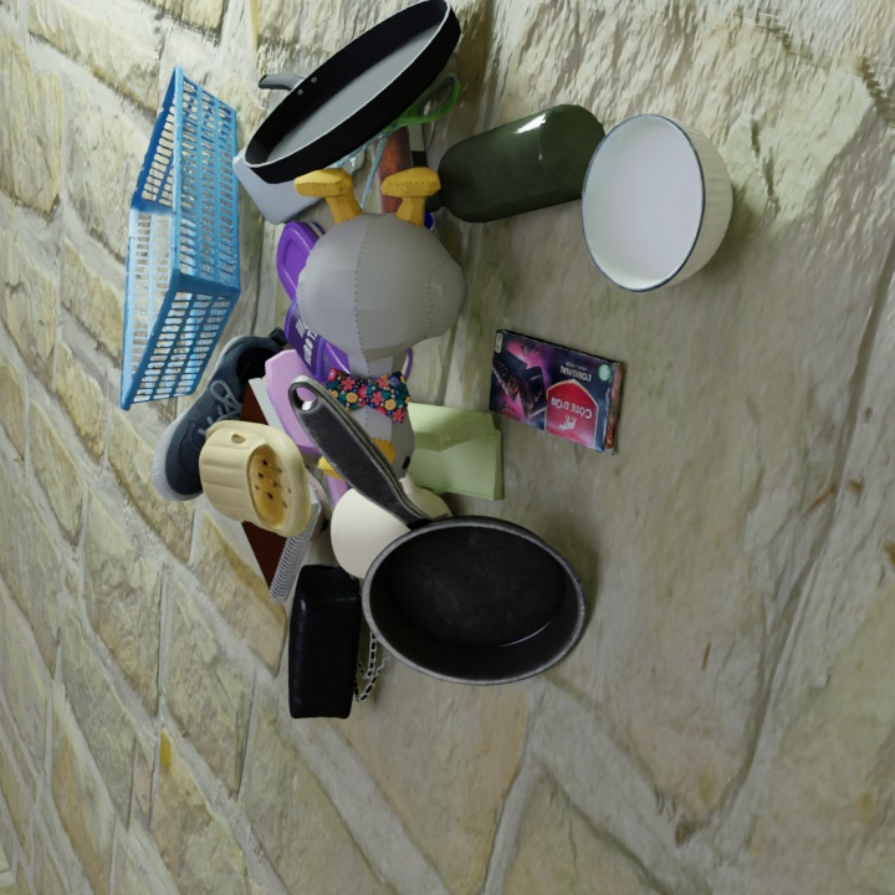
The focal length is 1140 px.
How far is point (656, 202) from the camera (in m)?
0.76
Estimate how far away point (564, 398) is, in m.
0.94
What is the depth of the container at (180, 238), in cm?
139.3
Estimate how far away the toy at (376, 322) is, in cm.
97.6
